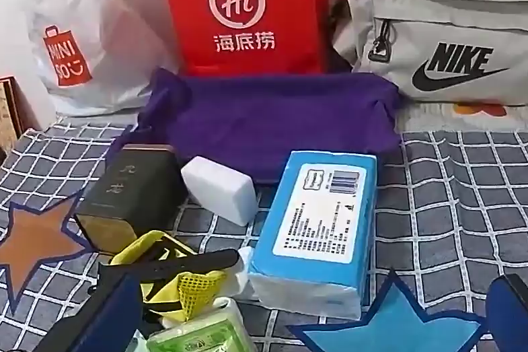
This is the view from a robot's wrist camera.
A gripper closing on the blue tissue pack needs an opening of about 94 millimetres.
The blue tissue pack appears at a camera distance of 330 millimetres.
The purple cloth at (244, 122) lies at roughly 581 millimetres from the camera.
